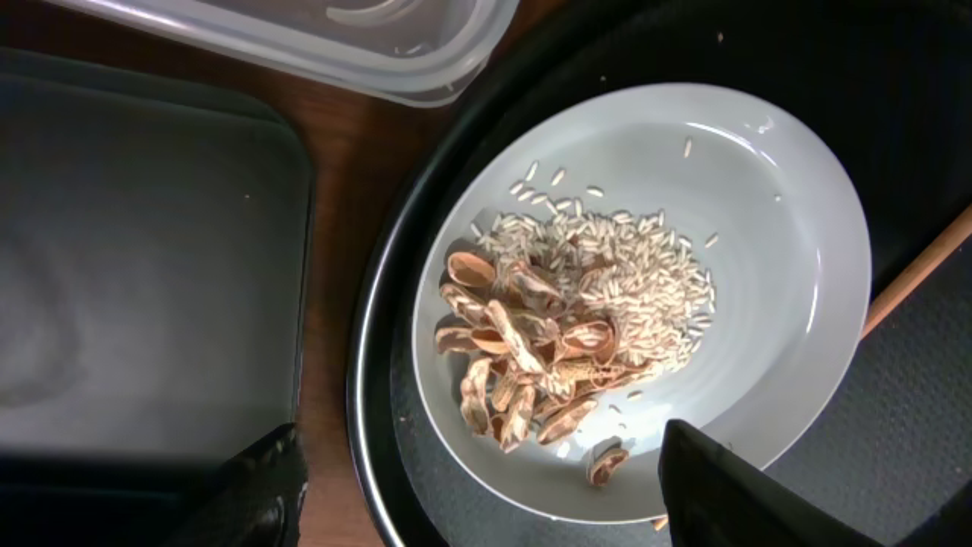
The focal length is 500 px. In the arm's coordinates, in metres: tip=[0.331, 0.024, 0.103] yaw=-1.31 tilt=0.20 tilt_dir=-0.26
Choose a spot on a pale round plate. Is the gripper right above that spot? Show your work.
Pale round plate: pixel (757, 189)
Going straight down, the gripper lands at: (459, 292)
Error right in the image: about 0.120 m
Error up in the image: about 0.038 m
Image right, in the arm's axes = (cos(yaw), sin(yaw)) = (cos(-1.31), sin(-1.31)) = (0.258, -0.966)
Image up, in the arm's axes = (-sin(yaw), cos(yaw)) = (0.966, 0.258)
Move = error right * image right + error up * image up = 0.120 * (0.258, -0.966) + 0.038 * (0.966, 0.258) = (0.068, -0.106) m
New position = tip + move = (0.331, 0.024) + (0.068, -0.106) = (0.399, -0.082) m
Distance to move = sqrt(0.068^2 + (-0.106)^2) = 0.126 m
Lined up (within 0.02 m)? 0.126 >= 0.02, so no
